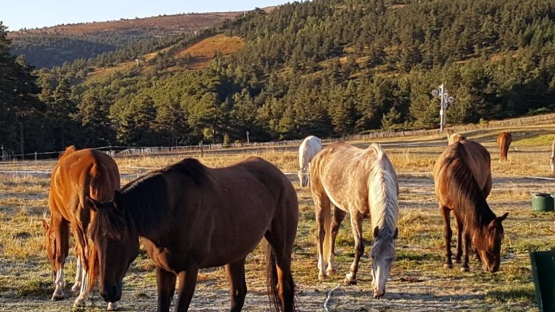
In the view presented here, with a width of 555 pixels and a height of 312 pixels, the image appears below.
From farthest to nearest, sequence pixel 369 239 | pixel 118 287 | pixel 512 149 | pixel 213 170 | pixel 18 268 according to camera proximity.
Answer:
pixel 512 149 > pixel 369 239 > pixel 18 268 > pixel 213 170 > pixel 118 287

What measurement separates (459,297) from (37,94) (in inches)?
1867

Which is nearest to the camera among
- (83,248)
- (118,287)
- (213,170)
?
(118,287)

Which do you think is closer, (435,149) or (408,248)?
(408,248)

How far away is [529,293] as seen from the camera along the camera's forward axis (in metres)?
7.10

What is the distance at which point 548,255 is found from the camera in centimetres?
285

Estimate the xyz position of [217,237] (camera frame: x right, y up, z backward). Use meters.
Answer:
(-0.49, -0.67, -4.94)

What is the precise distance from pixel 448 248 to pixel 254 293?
9.90 feet

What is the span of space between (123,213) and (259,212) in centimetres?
141

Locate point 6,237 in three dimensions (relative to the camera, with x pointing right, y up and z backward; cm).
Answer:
(-505, -151, -1102)

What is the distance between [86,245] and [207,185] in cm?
258

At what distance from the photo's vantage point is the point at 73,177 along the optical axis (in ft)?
23.1

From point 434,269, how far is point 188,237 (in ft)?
16.8

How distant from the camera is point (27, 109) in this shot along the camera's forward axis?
4774cm

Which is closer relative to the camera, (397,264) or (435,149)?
(397,264)

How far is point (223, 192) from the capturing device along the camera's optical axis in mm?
5142

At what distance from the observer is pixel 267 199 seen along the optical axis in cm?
562

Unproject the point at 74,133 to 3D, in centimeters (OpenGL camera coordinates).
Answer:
(-1777, 197, -5242)

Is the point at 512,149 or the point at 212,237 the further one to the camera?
the point at 512,149

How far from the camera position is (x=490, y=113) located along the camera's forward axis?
7885 cm

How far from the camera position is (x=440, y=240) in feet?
35.7

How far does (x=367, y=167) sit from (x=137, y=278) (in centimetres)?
349

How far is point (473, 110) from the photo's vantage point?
257 ft
